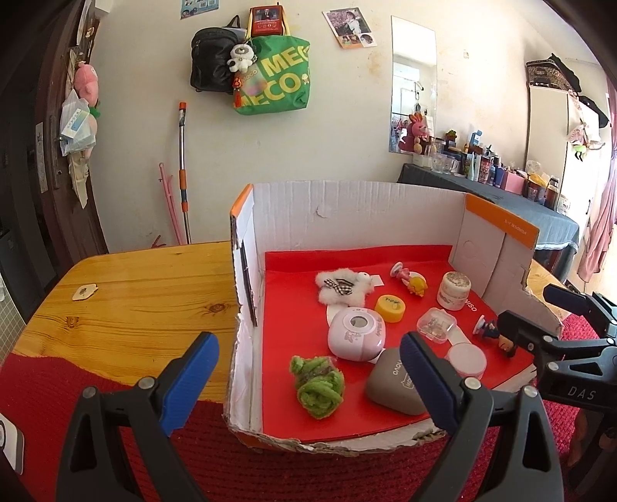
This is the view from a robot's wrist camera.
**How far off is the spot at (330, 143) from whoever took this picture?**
107.6cm

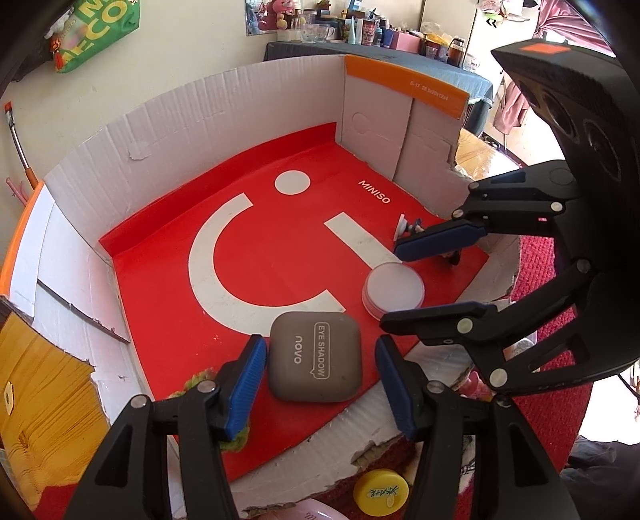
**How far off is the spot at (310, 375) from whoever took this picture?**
11.2cm

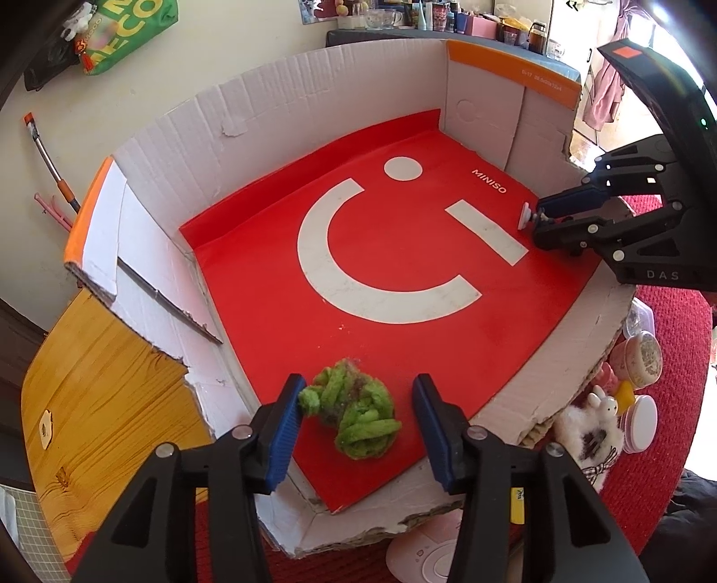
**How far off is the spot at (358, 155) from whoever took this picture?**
21.2cm

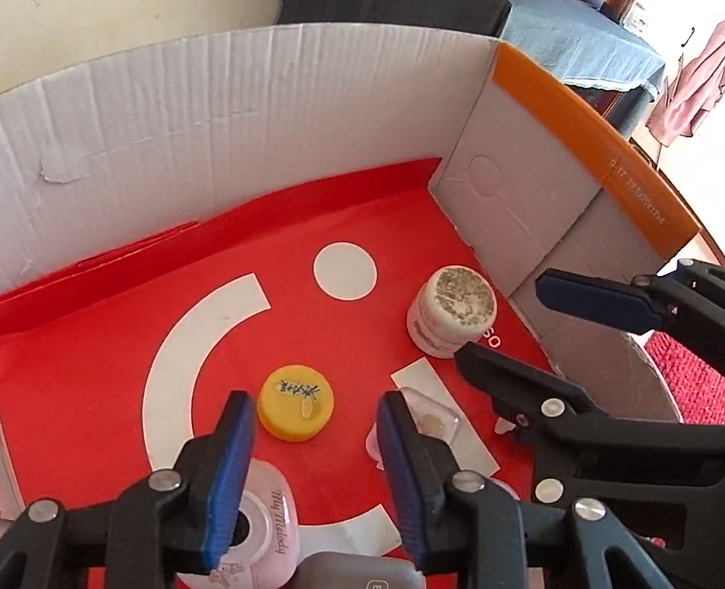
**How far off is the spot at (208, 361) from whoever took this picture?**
16.9cm

